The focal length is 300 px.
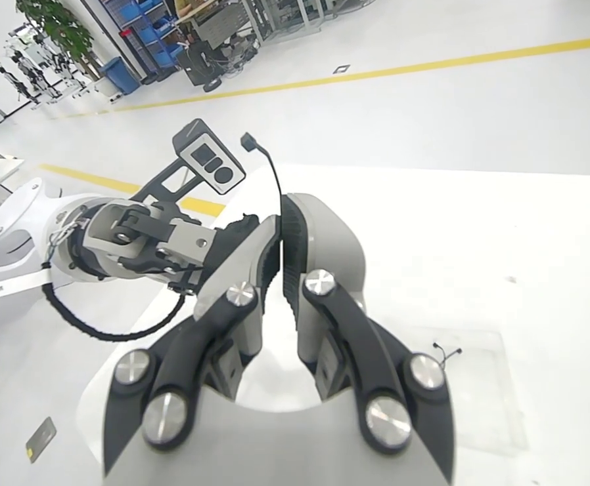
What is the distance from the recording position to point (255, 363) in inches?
15.94

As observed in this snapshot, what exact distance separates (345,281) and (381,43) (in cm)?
295.0

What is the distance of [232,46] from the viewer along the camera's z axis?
3.541m

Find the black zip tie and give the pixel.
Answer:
[276,184]

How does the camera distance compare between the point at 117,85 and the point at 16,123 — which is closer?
the point at 117,85

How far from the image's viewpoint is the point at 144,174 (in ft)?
8.195

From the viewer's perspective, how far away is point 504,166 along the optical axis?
127.1 centimetres

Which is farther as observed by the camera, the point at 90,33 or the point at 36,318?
the point at 90,33

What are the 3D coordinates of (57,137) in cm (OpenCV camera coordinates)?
(-379.6, -169.7, 429.4)

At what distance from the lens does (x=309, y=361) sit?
0.097 m

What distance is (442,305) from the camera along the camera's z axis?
0.367 meters

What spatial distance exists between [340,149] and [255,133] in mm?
826

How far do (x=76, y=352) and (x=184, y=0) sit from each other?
398.2 cm

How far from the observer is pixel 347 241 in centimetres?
10.6

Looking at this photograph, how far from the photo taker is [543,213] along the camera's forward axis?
385 millimetres

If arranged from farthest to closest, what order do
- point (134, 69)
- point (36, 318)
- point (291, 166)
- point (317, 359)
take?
point (134, 69) > point (36, 318) > point (291, 166) > point (317, 359)

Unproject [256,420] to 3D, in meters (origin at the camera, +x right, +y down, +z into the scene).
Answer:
(-0.008, 0.036, 0.064)

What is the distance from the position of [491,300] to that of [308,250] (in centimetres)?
33.5
